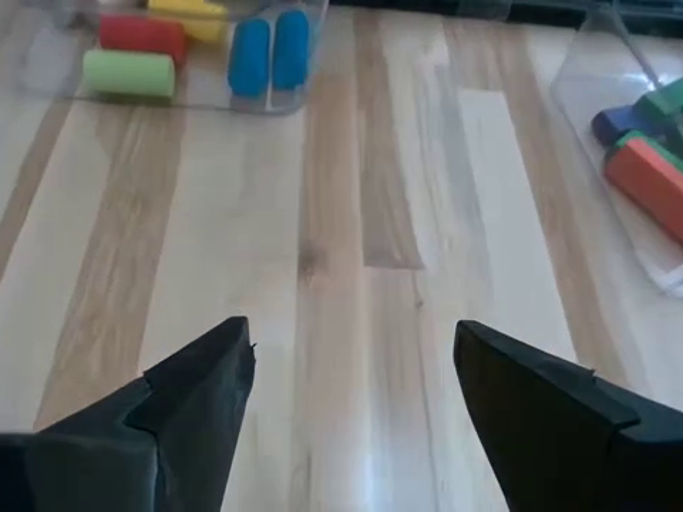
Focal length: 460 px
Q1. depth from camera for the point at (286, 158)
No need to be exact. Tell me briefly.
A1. Looks like 0.34 m.

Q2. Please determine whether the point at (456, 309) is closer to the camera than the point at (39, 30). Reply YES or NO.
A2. YES

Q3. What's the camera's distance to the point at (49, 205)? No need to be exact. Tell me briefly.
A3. Roughly 0.29 m.

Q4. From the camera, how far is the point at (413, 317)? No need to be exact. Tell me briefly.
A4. It's 0.29 m away.

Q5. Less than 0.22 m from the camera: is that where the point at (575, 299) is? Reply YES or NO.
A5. NO

